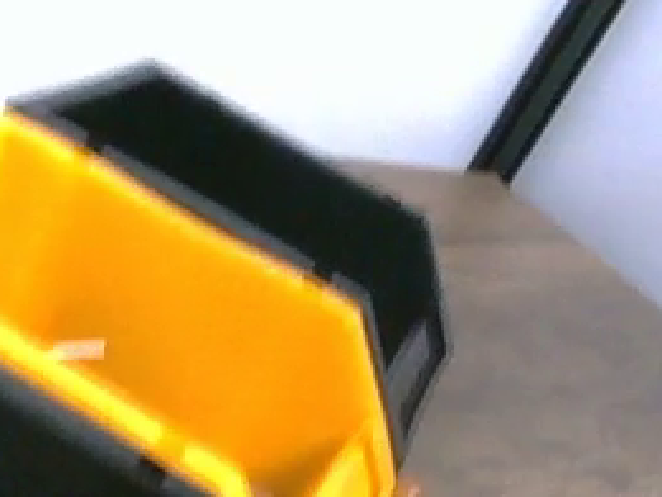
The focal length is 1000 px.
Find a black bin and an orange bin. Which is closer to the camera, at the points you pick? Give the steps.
Black bin: pixel (148, 117), depth ≈ 43.3 cm
Orange bin: pixel (227, 363), depth ≈ 33.4 cm
Comparison: 33.4 < 43.3
Closer to the camera: orange bin
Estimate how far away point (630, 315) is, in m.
0.669
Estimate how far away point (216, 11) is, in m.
0.587
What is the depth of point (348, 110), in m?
0.712
